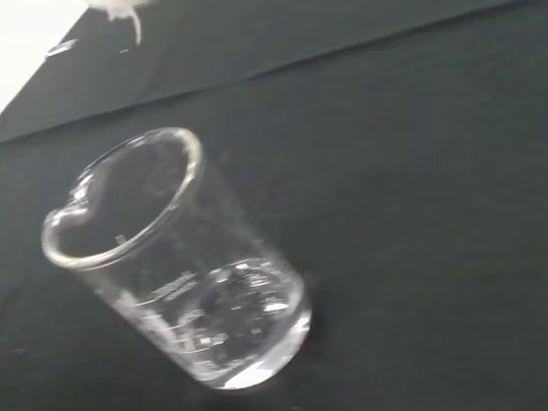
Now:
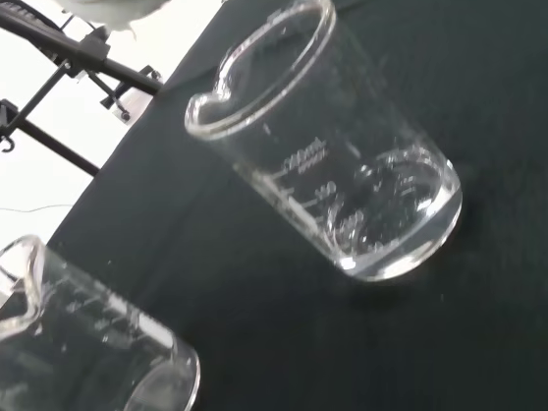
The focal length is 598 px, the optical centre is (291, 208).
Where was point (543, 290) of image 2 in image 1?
[382, 403]
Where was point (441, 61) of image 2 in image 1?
[281, 166]
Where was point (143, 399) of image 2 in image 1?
out of view
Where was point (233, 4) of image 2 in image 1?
[58, 62]
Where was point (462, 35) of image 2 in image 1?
[299, 143]
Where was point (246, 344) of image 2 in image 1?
out of view
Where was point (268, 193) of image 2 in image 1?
[130, 315]
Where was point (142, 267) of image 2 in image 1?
out of view
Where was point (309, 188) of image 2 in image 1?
[174, 313]
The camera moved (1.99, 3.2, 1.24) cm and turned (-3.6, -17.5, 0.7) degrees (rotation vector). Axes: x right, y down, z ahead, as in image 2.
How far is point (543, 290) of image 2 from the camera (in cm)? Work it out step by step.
Match in image 1: (382, 403)
Lens distortion: small
With the camera's turn undone = (382, 403) rotated by (3.6, 17.5, -0.7) degrees = (583, 377)
Shift in y = 377 − 290 = 87 px
Pixels from centre = 377 − 208 = 169 px
Depth = (focal length × move down − pixels from centre × move ahead) / shift = (598 × 3.2 − 169 × 1.24) / 87 = (1913.6 − 209.56) / 87 = 1704.04 / 87 = 19.6 cm
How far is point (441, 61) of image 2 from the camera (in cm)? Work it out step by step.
Match in image 1: (281, 166)
Lens distortion: small
With the camera's turn undone = (281, 166) rotated by (3.6, 17.5, -0.7) degrees = (468, 124)
Shift in y = 124 − 61 = 63 px
Pixels from centre = 124 − 208 = -84 px
Depth = (focal length × move down − pixels from centre × move ahead) / shift = (598 × 3.2 − (-84) × 1.24) / 63 = (1913.6 − (-104.16)) / 63 = 2017.76 / 63 = 32.0 cm
